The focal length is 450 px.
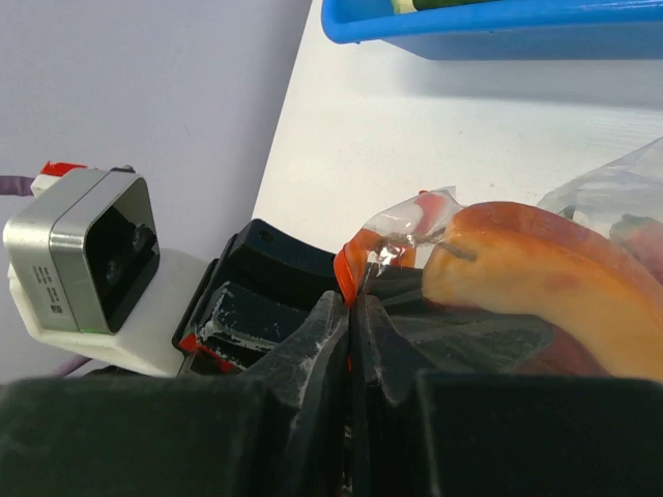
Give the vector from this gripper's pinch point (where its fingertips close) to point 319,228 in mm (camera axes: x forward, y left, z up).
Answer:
(438, 21, 44)

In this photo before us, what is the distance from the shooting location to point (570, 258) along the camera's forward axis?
0.14 metres

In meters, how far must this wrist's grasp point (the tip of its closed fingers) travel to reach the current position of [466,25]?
0.23

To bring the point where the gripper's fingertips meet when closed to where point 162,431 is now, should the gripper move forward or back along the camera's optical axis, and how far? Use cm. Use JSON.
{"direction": "back", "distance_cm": 11.7}

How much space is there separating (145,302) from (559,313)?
0.466 ft

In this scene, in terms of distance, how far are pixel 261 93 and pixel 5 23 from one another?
12.45 inches

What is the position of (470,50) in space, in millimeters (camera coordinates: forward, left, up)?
(390, -125, 177)

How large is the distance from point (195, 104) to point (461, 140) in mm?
402

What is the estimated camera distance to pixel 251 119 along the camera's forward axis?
0.70 metres

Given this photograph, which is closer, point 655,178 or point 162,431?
point 162,431

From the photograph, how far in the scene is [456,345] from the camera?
5.84 inches

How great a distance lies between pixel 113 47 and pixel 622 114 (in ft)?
1.88

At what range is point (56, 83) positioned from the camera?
0.55m

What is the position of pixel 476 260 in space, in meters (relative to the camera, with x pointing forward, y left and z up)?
(0.142, -0.047, -0.004)

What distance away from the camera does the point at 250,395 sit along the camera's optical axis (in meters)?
0.04

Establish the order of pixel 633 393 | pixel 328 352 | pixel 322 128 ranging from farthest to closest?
pixel 322 128 > pixel 328 352 > pixel 633 393

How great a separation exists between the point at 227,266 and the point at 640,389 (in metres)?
0.16

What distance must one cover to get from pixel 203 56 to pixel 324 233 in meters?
0.31

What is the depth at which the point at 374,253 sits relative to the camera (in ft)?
0.48

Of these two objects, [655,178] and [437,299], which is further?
[655,178]

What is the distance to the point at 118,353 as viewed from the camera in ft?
0.48

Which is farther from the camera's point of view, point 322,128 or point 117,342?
point 322,128

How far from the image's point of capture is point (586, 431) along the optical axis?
30mm

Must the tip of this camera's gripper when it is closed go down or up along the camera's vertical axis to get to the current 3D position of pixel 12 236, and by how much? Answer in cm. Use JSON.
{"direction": "up", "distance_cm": 2.1}

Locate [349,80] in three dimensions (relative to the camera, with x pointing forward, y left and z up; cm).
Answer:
(57.9, -2.4, 21.9)

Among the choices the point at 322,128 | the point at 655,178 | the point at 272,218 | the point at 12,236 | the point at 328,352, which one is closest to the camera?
the point at 328,352

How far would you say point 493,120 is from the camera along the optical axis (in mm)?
406
